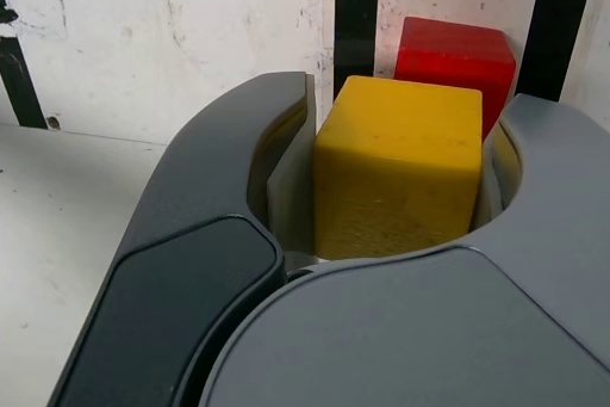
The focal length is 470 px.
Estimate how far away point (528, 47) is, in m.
0.19
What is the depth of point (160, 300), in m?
0.07
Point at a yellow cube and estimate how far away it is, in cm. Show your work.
Location: (397, 145)
Edges: (313, 167), (480, 167)
Size in the image = 480 - 313 = 167 px
Actual size ≈ 3.7 cm
Distance = focal length × actual size / size in the image = 470 × 3.7 / 167 = 10.4 cm
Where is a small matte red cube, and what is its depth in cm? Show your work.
Location: (440, 53)
Edges: (395, 65), (509, 86)
Size in the image = √((509 - 395)² + (86 - 65)²) = 116 px
Actual size ≈ 3.8 cm
Distance = focal length × actual size / size in the image = 470 × 3.8 / 116 = 15.4 cm
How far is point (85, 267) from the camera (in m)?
0.33
